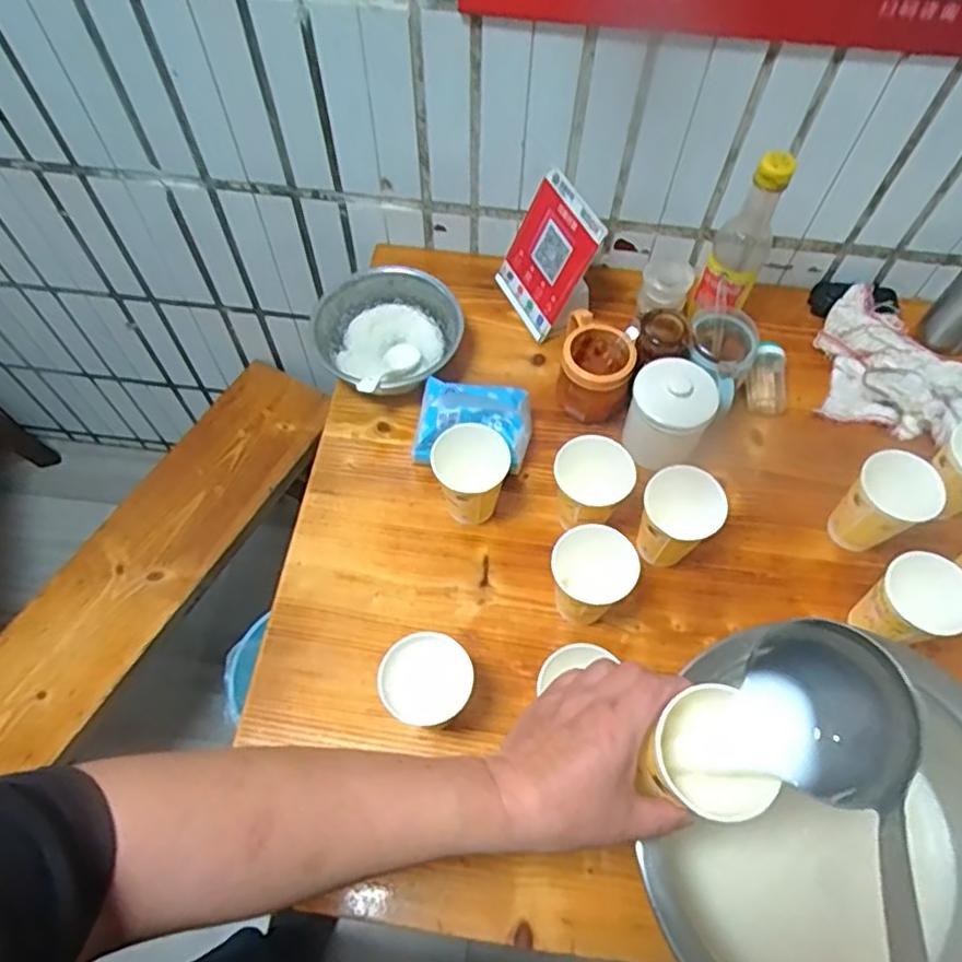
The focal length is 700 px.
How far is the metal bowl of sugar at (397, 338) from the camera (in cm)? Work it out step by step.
Endpoints: (312, 331), (464, 331)
Real size ~ 18.8 cm
Size in pixels = 464 - 312 = 152 px
Depth = focal length * real size / size in pixels = 700 * 18.8 / 152 = 86.6 cm
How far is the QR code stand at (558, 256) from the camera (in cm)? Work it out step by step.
Endpoints: (556, 169), (538, 341)
Real size ~ 21.6 cm
Size in pixels = sqrt((556 - 538)**2 + (341 - 169)**2) = 173 px
Depth = focal length * real size / size in pixels = 700 * 21.6 / 173 = 87.4 cm
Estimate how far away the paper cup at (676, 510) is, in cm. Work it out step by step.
Endpoints: (673, 465), (672, 566)
Real size ~ 10.3 cm
Size in pixels = sqrt((673 - 672)**2 + (566 - 465)**2) = 101 px
Depth = focal length * real size / size in pixels = 700 * 10.3 / 101 = 71.4 cm
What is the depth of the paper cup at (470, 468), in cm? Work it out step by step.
Endpoints: (470, 422), (470, 525)
Real size ~ 10.8 cm
Size in pixels = 525 - 422 = 103 px
Depth = focal length * real size / size in pixels = 700 * 10.8 / 103 = 73.4 cm
